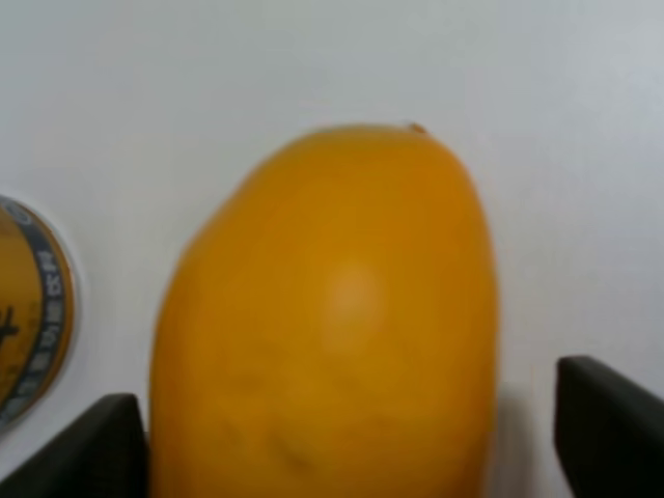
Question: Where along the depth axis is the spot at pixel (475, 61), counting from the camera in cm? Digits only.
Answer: 14.0

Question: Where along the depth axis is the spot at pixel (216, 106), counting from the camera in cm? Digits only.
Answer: 15.0

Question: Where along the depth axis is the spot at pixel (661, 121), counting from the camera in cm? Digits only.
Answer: 13.1

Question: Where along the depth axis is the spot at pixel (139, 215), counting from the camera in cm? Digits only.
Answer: 14.9

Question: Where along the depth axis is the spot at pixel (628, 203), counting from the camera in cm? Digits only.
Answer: 13.1

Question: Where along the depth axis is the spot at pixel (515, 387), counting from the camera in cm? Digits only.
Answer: 13.2

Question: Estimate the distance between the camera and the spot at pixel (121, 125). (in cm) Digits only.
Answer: 15.4

